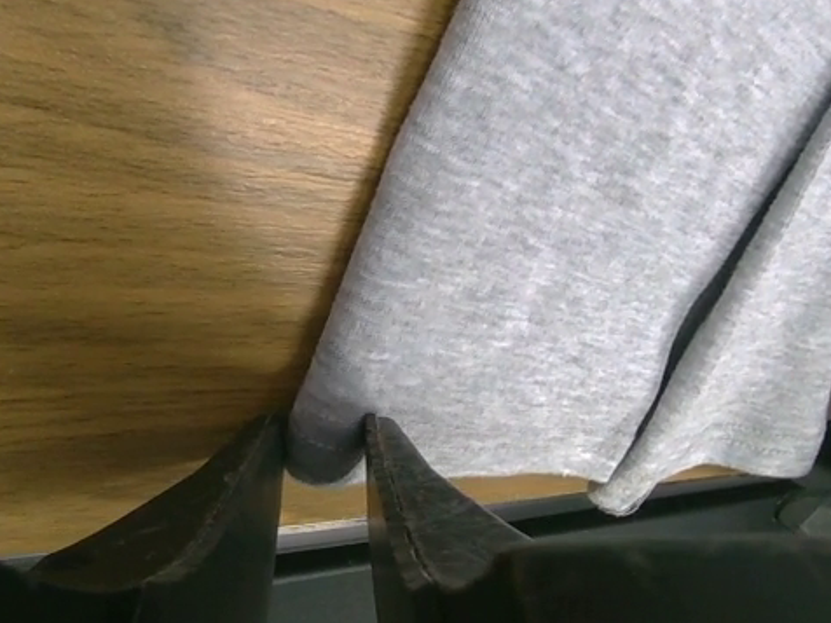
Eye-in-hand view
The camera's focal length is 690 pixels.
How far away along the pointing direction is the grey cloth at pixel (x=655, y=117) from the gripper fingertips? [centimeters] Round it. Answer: 5 cm
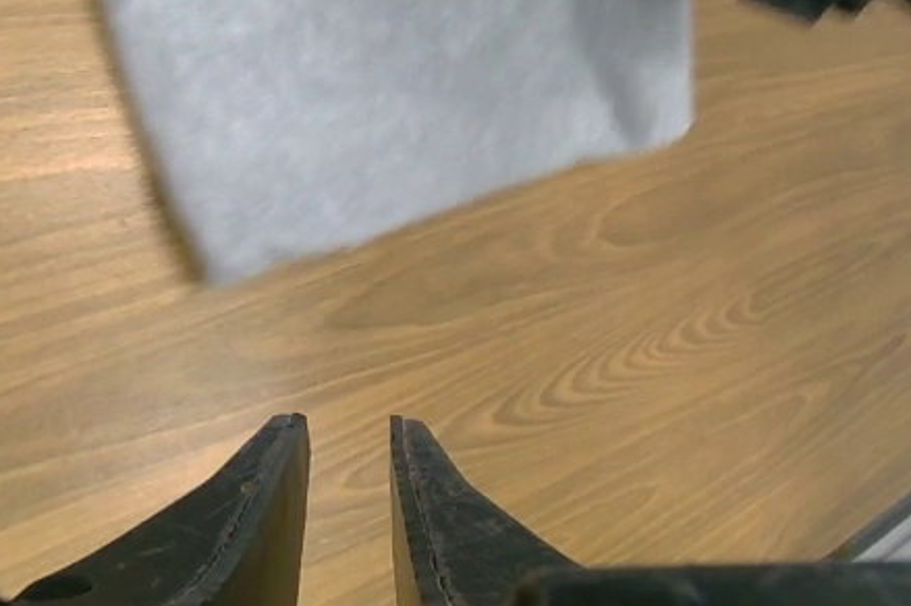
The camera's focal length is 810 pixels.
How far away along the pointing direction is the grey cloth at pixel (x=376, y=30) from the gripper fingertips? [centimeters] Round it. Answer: 20 cm
